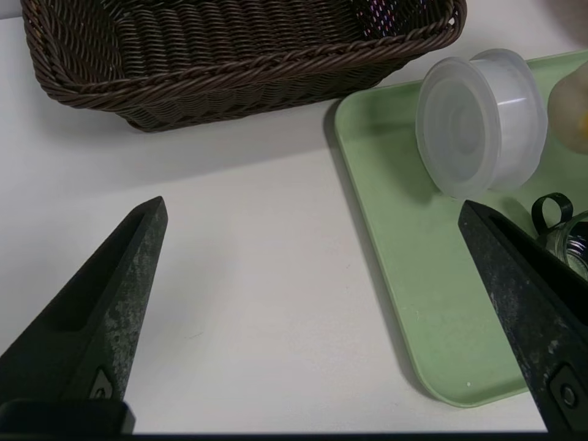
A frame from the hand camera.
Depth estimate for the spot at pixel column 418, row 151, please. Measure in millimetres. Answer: approx. 355 millimetres
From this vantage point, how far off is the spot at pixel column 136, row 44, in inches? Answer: approx. 14.2 inches
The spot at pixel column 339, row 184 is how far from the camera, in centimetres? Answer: approx. 34.3 centimetres
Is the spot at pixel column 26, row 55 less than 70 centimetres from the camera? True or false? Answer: true
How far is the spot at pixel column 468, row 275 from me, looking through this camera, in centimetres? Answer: approx. 31.9 centimetres
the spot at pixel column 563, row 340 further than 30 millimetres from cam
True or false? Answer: true
